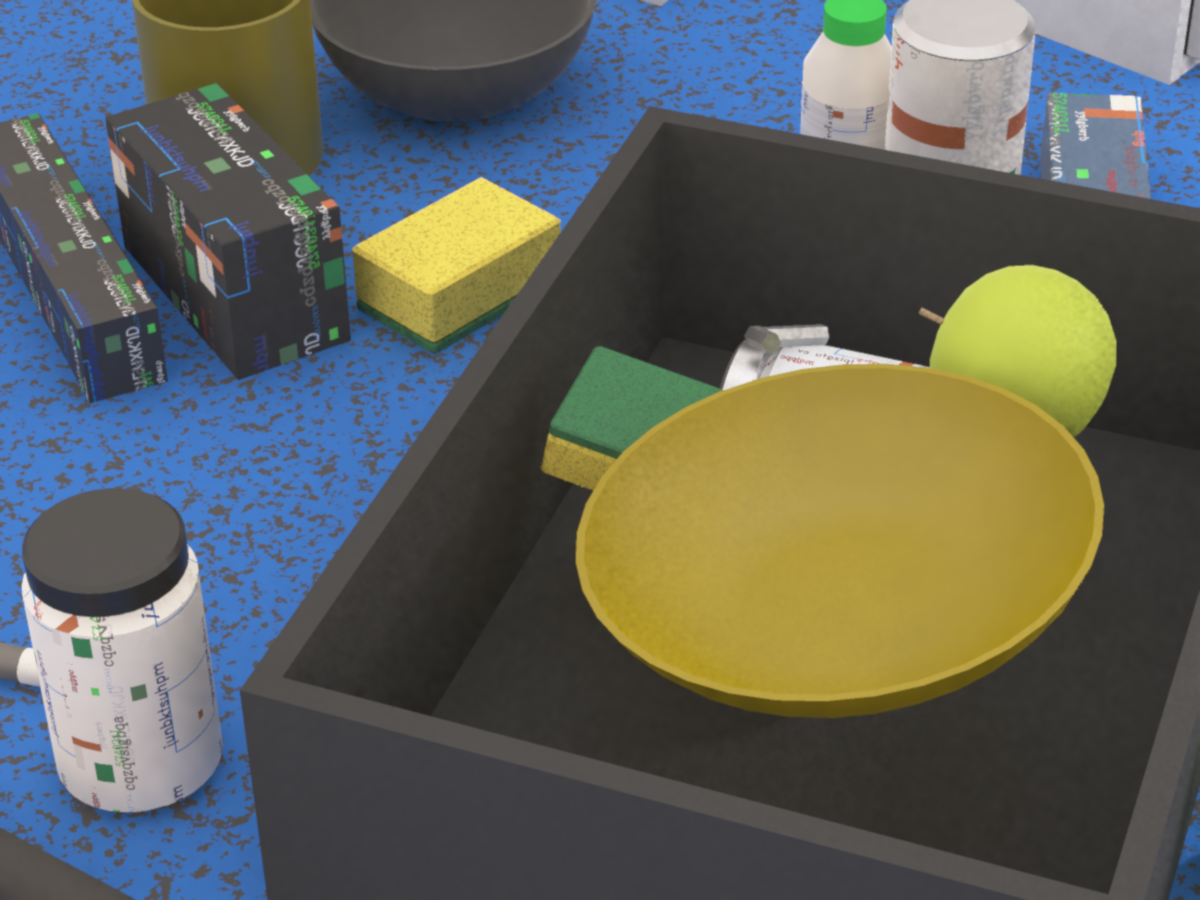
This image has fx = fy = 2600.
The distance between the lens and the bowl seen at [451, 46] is 143.2 cm.
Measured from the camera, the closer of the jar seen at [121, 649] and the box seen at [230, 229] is the jar.
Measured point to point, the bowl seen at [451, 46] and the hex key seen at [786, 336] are 42.1 cm apart.
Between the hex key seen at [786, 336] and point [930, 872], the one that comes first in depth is point [930, 872].
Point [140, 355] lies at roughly 118.5 cm from the camera.
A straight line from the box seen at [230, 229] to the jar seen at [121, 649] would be 28.9 cm long.
